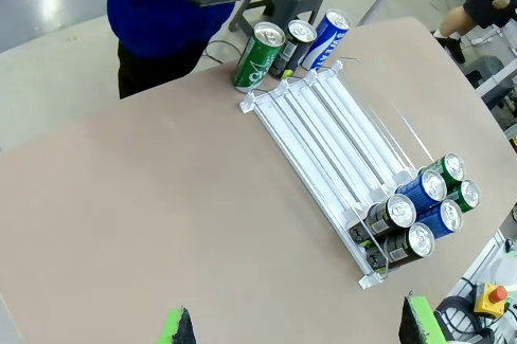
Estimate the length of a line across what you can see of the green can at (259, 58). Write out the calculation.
Actual span ≈ 4.8 cm
Edge pixels: (243, 50), (270, 64)
Apparent span = √((270 − 243)² + (64 − 50)²) = 30 px
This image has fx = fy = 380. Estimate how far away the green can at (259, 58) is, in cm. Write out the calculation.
Distance from the camera = focal length × actual span ÷ apparent span = 380 × 4.8 ÷ 30 = 60.8 cm
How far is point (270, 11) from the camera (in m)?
1.718
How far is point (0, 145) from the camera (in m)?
1.280
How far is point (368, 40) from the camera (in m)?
0.850
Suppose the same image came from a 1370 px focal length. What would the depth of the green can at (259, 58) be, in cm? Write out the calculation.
Distance from the camera = focal length × actual span ÷ apparent span = 1370 × 4.8 ÷ 30 = 219.2 cm
